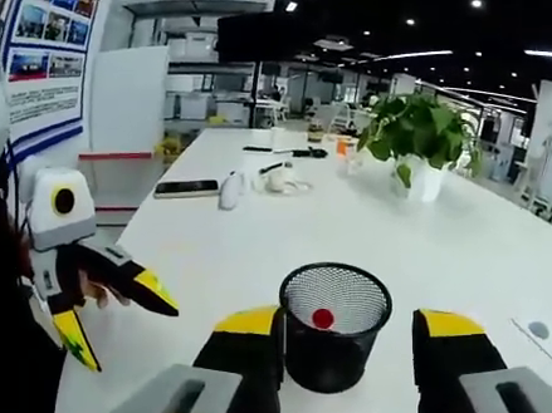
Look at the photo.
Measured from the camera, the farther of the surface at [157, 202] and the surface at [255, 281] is the surface at [157, 202].
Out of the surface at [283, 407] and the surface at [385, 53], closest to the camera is the surface at [283, 407].
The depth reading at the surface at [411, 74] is 4.2 metres.
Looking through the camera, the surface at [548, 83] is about 2.4 metres away.
